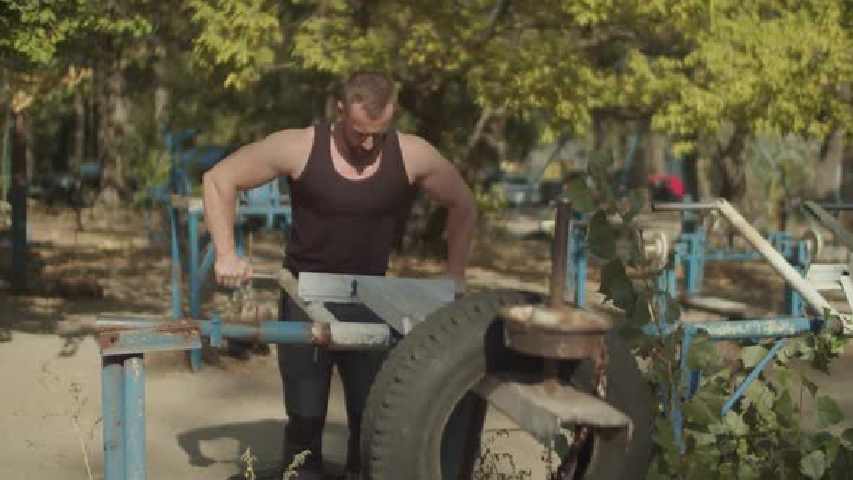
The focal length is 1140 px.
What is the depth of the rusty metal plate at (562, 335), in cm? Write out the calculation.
Endpoints: (502, 320), (611, 327)
Physical size ~ 22.6 cm
Apparent size = sqrt((611 - 502)**2 + (327 - 320)**2) = 109 px
Depth = focal length * physical size / apparent size = 1140 * 22.6 / 109 = 236.4 cm
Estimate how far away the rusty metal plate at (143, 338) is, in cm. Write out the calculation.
Endpoints: (98, 344), (200, 336)
Physical size ~ 24.3 cm
Apparent size = sqrt((200 - 98)**2 + (344 - 336)**2) = 102 px
Depth = focal length * physical size / apparent size = 1140 * 24.3 / 102 = 271.6 cm
